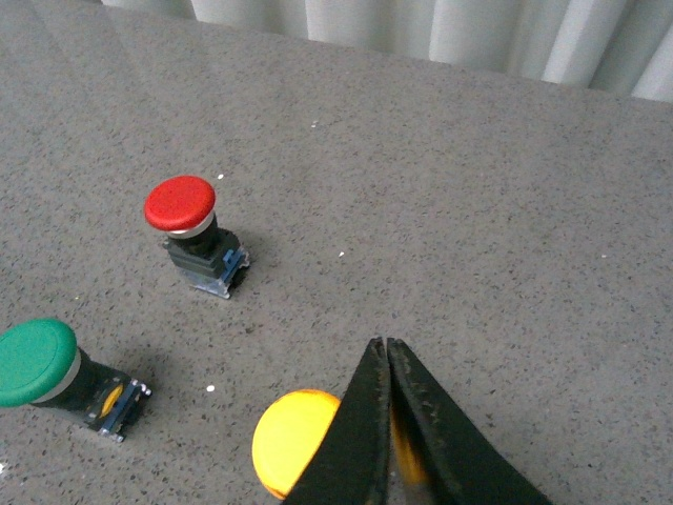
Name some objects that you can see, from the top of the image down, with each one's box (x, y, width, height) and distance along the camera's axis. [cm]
1. red push button: [144, 176, 72, 55], 22.5 cm
2. green push button: [0, 319, 77, 88], 17.6 cm
3. yellow push button: [252, 389, 88, 111], 15.3 cm

